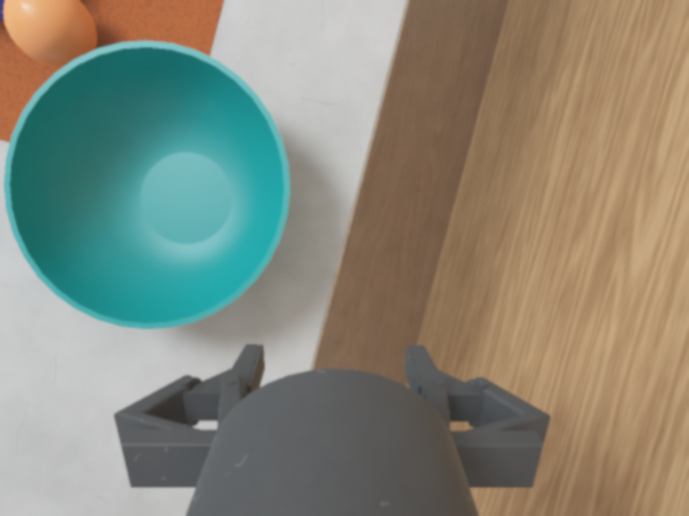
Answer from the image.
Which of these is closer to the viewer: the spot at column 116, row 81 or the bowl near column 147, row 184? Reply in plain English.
The spot at column 116, row 81.
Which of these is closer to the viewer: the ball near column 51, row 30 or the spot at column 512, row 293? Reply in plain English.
The ball near column 51, row 30.
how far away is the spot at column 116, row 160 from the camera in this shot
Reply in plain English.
That's 240 mm.
